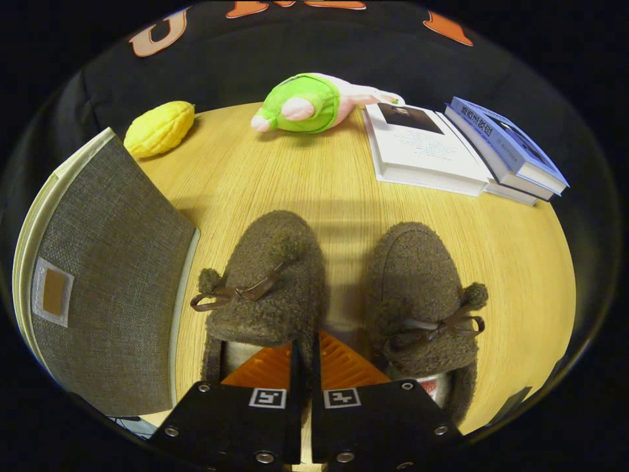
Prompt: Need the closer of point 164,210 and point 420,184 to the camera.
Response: point 164,210

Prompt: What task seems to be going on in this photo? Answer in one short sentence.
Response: A gripper seems to be handling a pair of fuzzy slippers.

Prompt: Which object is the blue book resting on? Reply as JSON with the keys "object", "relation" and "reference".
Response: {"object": "blue book", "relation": "on", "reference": "another book"}

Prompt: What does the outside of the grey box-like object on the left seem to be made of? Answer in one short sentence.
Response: It seems to be made of woven fabric.

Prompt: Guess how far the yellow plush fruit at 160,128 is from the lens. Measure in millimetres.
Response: 284 mm

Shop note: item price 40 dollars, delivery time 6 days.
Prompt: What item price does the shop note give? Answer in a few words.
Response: 40 dollars

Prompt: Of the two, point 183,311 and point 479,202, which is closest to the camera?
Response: point 183,311

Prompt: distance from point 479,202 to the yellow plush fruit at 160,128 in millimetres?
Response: 572 mm

